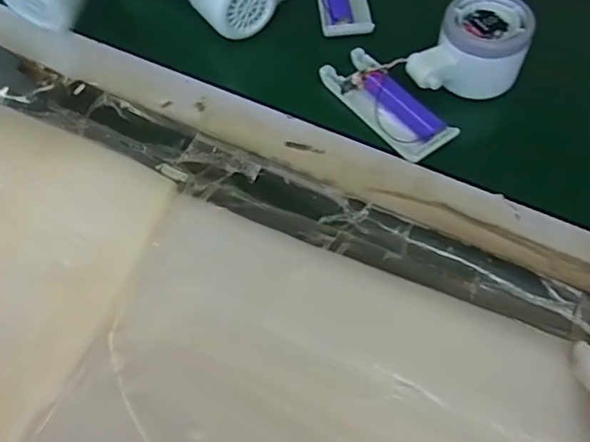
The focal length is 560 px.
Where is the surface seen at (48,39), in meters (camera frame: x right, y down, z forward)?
(-0.200, -0.147, 0.444)

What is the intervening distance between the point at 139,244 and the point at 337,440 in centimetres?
16.0

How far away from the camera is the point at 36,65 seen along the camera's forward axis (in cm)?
42.9

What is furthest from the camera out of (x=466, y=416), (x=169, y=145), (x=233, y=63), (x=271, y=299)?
(x=233, y=63)

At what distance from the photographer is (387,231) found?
1.131 ft

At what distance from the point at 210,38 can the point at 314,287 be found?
0.25 m

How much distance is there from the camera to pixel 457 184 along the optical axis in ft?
1.18

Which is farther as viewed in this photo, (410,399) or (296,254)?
(296,254)

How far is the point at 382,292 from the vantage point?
1.069 ft

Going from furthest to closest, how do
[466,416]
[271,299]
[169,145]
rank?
[169,145] → [271,299] → [466,416]

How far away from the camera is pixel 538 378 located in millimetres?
290

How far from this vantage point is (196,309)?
32.1 cm

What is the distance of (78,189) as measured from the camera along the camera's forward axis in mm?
364

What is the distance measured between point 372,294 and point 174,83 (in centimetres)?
22.3

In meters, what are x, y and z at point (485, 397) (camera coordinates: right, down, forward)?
(0.096, 0.089, 0.288)

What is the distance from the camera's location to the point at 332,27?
1.413 ft

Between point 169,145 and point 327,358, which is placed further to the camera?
point 169,145

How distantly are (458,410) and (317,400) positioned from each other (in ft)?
0.23

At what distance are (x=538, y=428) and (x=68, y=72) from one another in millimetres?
408

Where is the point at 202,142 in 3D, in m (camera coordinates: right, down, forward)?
(-0.065, -0.054, 0.387)

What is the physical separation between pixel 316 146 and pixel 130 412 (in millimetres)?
201

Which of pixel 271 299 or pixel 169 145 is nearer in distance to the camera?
pixel 271 299

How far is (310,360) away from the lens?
0.31 metres
